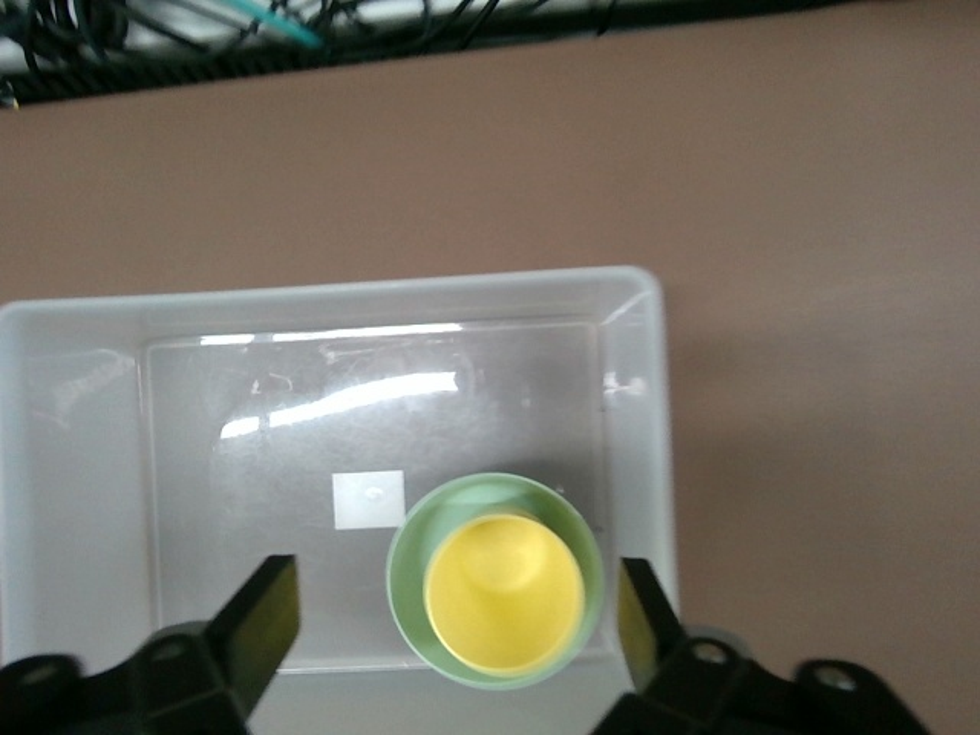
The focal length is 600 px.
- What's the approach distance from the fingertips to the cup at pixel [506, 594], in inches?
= 6.0
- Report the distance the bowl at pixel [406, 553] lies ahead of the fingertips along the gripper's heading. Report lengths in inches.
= 6.1
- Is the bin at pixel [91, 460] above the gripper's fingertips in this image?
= yes
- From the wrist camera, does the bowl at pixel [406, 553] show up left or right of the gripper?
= left
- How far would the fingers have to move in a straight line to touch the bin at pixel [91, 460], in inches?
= 11.1
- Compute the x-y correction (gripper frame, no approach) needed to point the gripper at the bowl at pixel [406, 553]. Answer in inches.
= 1.5 left and 2.0 down
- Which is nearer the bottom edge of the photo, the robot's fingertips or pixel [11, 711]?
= pixel [11, 711]
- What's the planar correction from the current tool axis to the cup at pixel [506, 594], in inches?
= 0.6 right and 2.8 down
